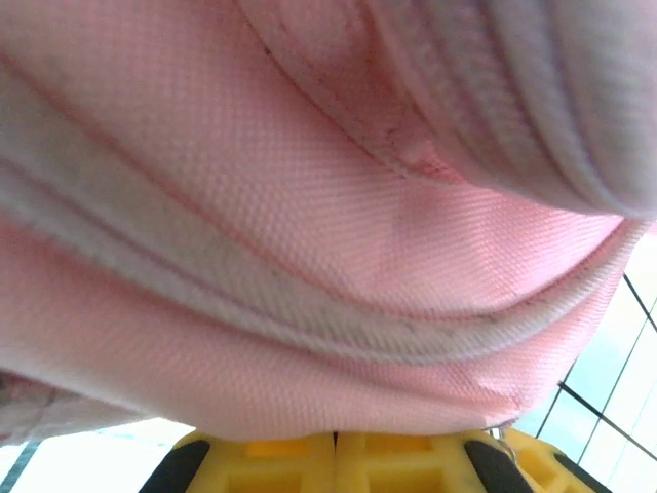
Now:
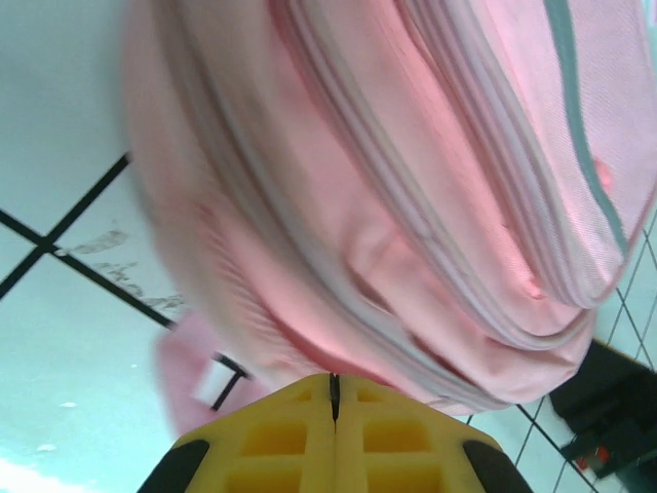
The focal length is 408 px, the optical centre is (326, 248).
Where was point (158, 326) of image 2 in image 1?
out of view
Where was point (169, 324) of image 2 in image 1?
out of view
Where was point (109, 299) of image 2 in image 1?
out of view
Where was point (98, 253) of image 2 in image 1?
out of view
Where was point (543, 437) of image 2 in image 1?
[574, 400]
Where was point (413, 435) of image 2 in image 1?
on the gripper
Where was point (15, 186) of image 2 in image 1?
out of view
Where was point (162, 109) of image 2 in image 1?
out of view
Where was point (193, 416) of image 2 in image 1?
out of view
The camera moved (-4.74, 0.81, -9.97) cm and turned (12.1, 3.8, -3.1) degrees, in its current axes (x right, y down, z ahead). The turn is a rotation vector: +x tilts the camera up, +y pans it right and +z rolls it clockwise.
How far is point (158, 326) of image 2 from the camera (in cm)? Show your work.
Match in image 1: out of view, so can't triangulate
Depth ~ 16.9 cm
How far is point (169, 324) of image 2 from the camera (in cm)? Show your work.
Match in image 1: out of view, so can't triangulate
Depth ~ 17.1 cm
